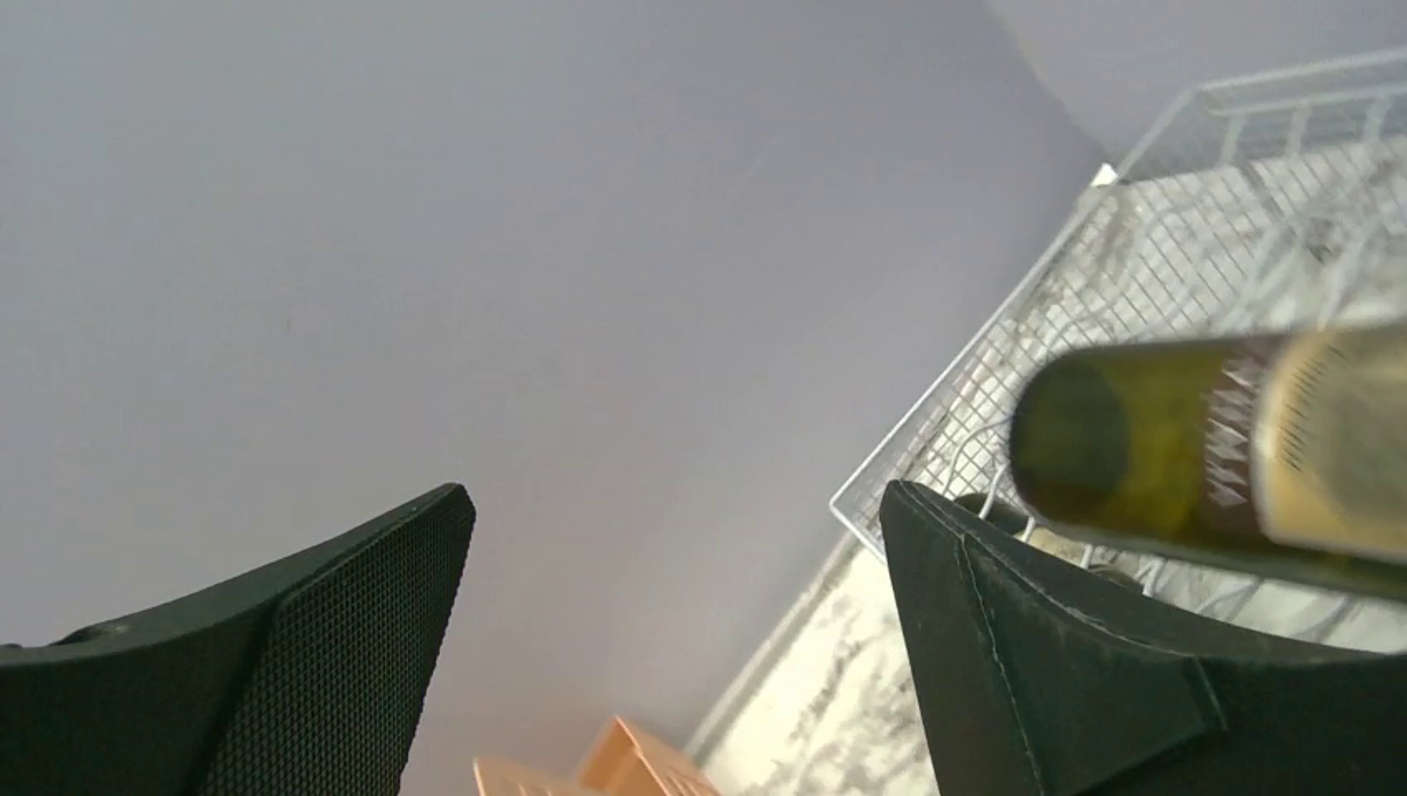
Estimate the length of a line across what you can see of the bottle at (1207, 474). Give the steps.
Actual size ≈ 6.0 cm
Endpoints: (1207, 340), (1207, 563)
Size in the image = 563 − 340 = 223 px
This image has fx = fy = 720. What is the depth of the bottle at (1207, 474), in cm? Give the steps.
Depth = focal length × actual size / size in the image = 720 × 6.0 / 223 = 19.4 cm
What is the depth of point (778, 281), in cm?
65.3
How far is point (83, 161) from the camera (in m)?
0.459
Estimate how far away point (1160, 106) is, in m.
0.670
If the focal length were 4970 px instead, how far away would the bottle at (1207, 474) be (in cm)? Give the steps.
Depth = focal length × actual size / size in the image = 4970 × 6.0 / 223 = 133.7 cm
